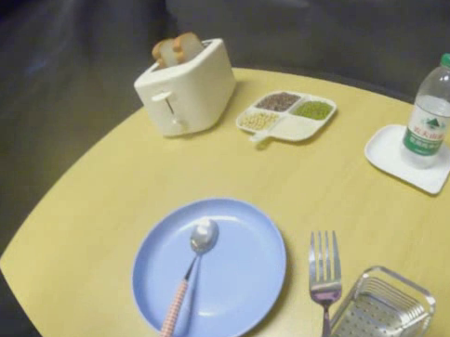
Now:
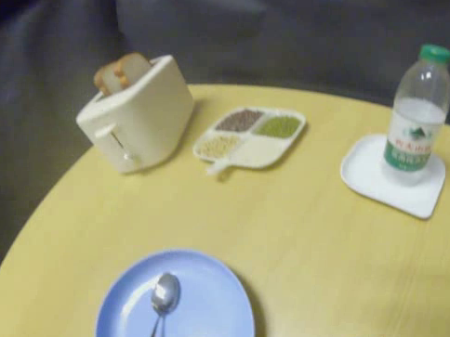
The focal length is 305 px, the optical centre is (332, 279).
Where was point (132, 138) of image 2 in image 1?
[184, 106]
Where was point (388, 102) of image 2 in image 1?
[409, 98]
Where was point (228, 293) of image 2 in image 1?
[264, 236]
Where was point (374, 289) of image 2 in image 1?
[386, 246]
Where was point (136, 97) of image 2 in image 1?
[192, 70]
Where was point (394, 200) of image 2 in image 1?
[409, 177]
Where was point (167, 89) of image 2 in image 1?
[218, 67]
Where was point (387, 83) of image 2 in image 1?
[410, 81]
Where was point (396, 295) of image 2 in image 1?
[404, 253]
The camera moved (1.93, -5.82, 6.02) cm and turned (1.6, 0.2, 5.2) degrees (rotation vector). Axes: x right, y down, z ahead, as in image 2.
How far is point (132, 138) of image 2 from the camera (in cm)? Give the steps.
In image 1: (184, 106)
Lens distortion: too large to triangulate
Depth by eye ≈ 34.8 cm
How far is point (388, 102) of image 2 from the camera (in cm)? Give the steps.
In image 1: (409, 98)
Lens distortion: too large to triangulate
Depth by eye ≈ 52.4 cm
